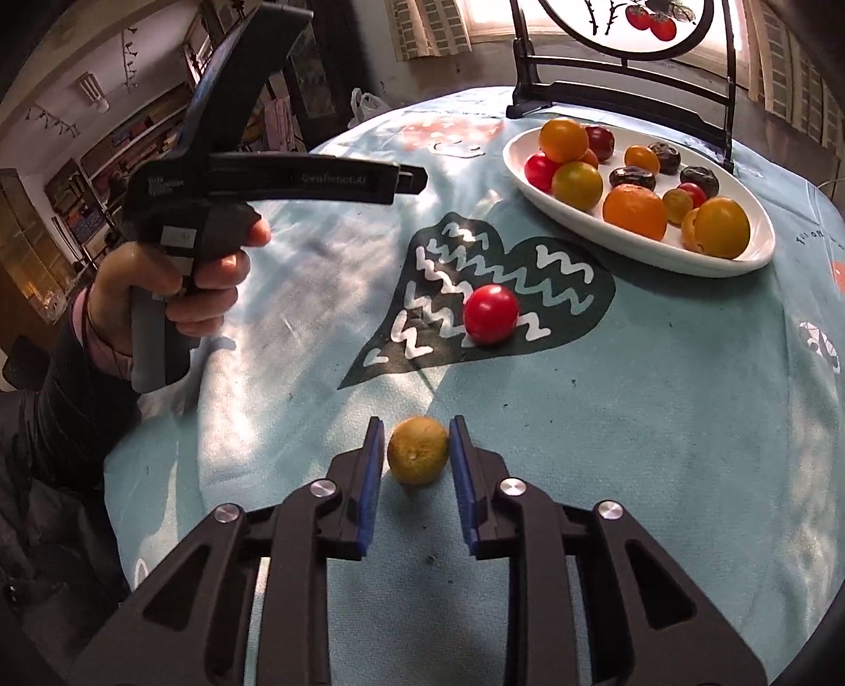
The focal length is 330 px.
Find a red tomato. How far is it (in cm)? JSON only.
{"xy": [491, 311], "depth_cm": 15.2}
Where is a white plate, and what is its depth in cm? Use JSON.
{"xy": [667, 253], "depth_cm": 13.3}
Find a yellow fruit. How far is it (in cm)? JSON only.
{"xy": [418, 448], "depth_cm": 11.5}
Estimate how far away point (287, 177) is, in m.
0.111
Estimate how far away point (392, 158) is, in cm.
35.9
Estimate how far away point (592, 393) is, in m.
0.134
